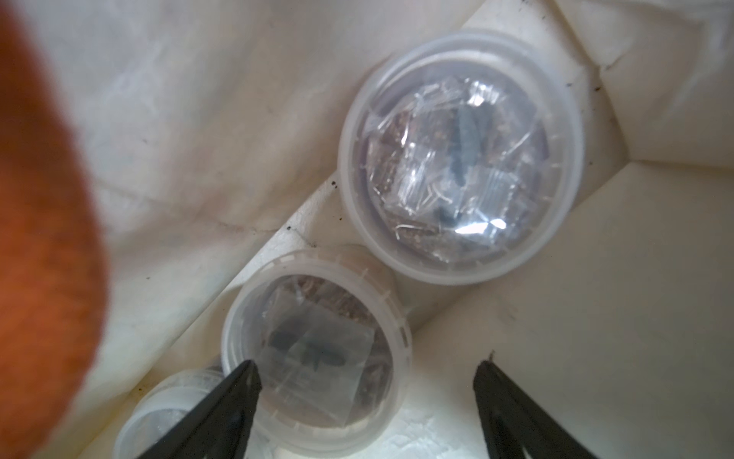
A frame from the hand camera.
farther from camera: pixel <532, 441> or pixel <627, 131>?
Pixel <627, 131>.
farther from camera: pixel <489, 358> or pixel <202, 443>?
Pixel <489, 358>.
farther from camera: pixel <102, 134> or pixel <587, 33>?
Pixel <587, 33>.
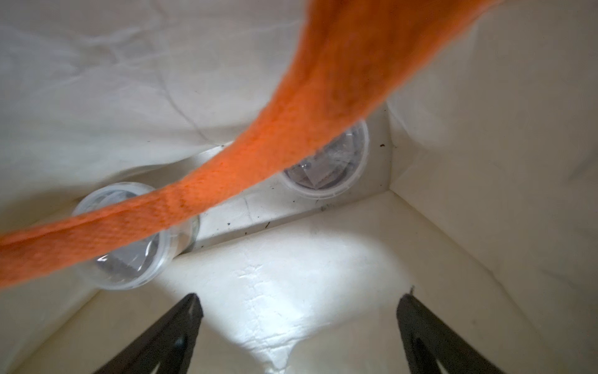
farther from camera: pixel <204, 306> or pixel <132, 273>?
Pixel <204, 306>.
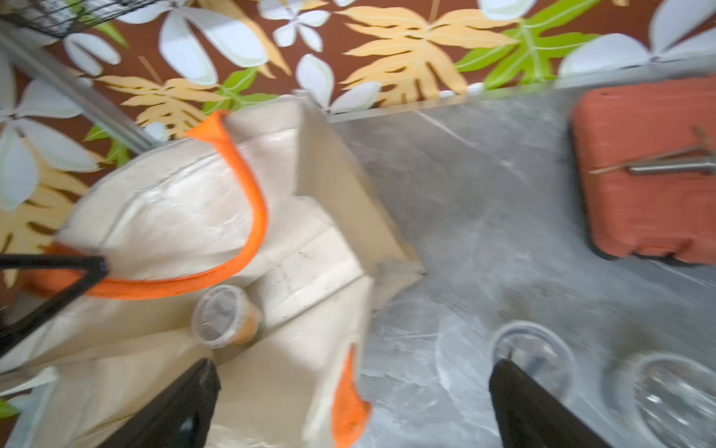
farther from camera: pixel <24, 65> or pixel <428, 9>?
Pixel <24, 65>.
